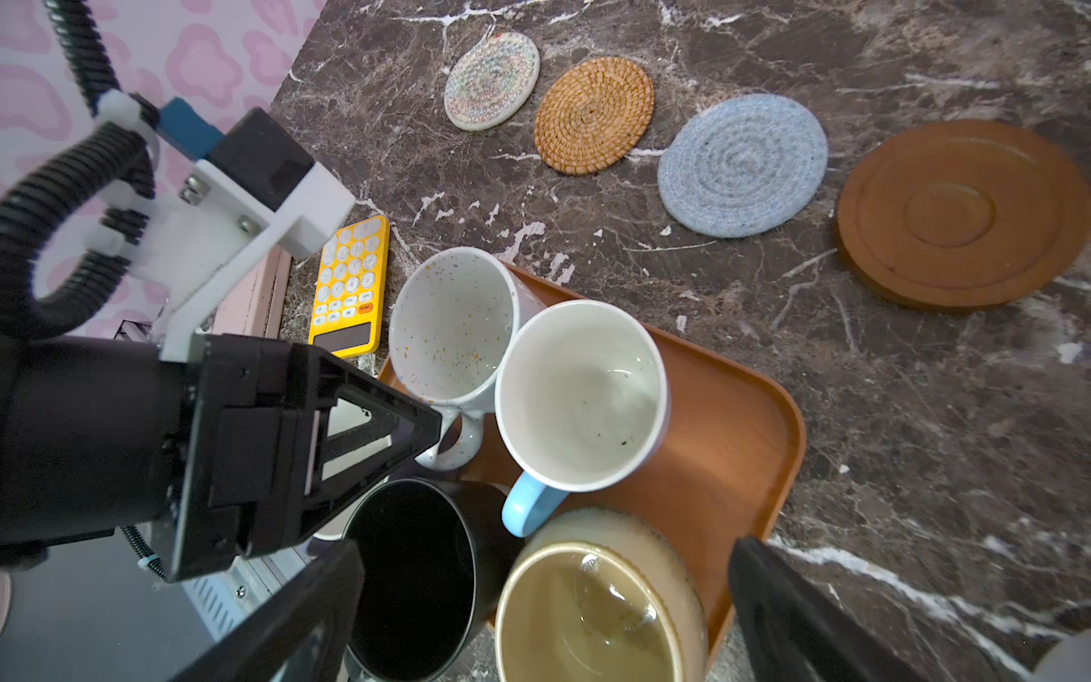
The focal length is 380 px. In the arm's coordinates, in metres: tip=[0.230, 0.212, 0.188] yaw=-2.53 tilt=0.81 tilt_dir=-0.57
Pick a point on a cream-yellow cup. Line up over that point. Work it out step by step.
Cream-yellow cup: pixel (595, 614)
Going straight down, the gripper lands at: (639, 493)
Offset right in the picture ≈ -0.029 m
Offset up in the picture ≈ -0.065 m
Picture right, in the arm's axes = (cos(yaw), sin(yaw)) = (cos(-2.53), sin(-2.53)) = (-0.819, -0.574)
Picture up, in the arm's axes = (-sin(yaw), cos(yaw)) = (0.574, -0.819)
Move = offset right × picture right + offset up × picture up = -0.029 × (-0.819, -0.574) + (-0.065) × (0.574, -0.819) = (-0.014, 0.070) m
New position = tip + move = (0.230, 0.212) + (-0.014, 0.070) = (0.216, 0.282) m
Distance to move = √((-0.014)² + 0.070²) = 0.071 m
Lined up already (within 0.02 m)? 0.071 ≥ 0.02, so no
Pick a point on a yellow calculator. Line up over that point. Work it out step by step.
Yellow calculator: pixel (351, 286)
Going straight down, the gripper lands at: (639, 493)
Offset right in the picture ≈ -0.263 m
Offset up in the picture ≈ 0.175 m
Picture right, in the arm's axes = (cos(yaw), sin(yaw)) = (cos(-2.53), sin(-2.53)) = (-0.819, -0.574)
Picture up, in the arm's axes = (-sin(yaw), cos(yaw)) = (0.574, -0.819)
Move = offset right × picture right + offset up × picture up = -0.263 × (-0.819, -0.574) + 0.175 × (0.574, -0.819) = (0.316, 0.008) m
New position = tip + move = (0.230, 0.212) + (0.316, 0.008) = (0.546, 0.220) m
Distance to move = √(0.316² + 0.008²) = 0.316 m
Lined up already (within 0.02 m)? 0.316 ≥ 0.02, so no
